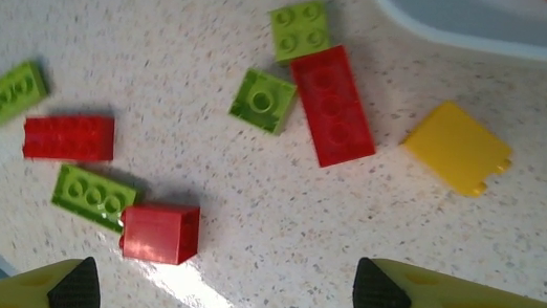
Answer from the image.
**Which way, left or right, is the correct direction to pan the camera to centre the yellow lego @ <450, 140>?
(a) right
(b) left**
a

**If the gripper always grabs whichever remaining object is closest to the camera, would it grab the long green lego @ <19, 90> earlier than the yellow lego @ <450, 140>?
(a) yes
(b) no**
b

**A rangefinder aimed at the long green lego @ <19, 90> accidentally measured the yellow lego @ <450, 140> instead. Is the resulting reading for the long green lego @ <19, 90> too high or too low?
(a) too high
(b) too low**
b

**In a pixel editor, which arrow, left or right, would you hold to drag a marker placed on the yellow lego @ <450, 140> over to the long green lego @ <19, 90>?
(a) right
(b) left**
b

